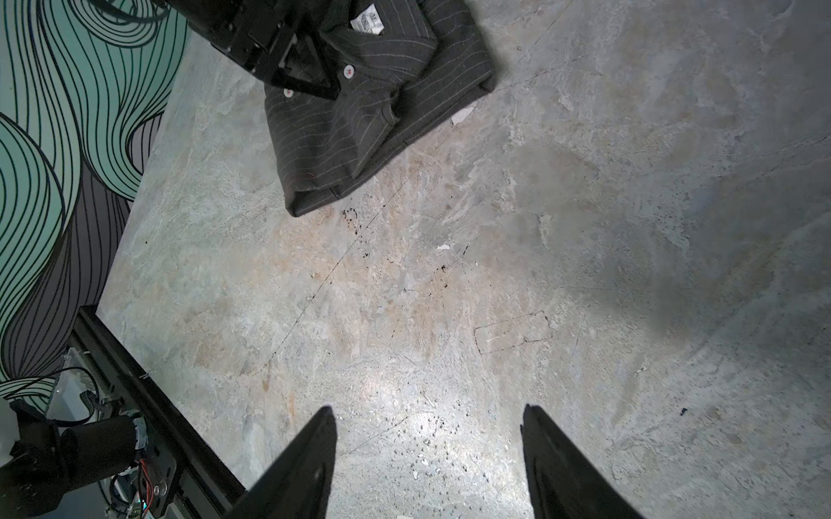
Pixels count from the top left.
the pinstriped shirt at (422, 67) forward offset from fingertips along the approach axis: 24 centimetres
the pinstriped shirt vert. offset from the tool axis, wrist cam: up by 11 centimetres
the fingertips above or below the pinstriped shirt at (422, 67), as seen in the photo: below
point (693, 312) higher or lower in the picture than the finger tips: higher
